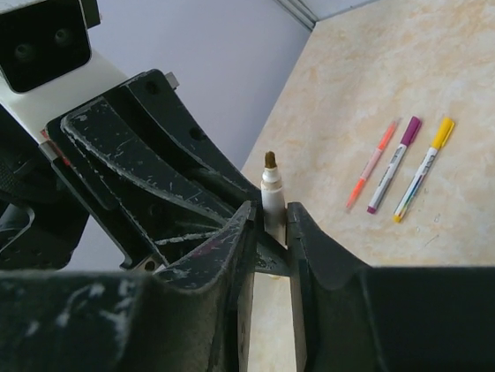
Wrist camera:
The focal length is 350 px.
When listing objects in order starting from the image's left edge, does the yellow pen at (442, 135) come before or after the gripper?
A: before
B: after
B

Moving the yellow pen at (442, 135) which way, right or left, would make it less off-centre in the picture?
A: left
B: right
A

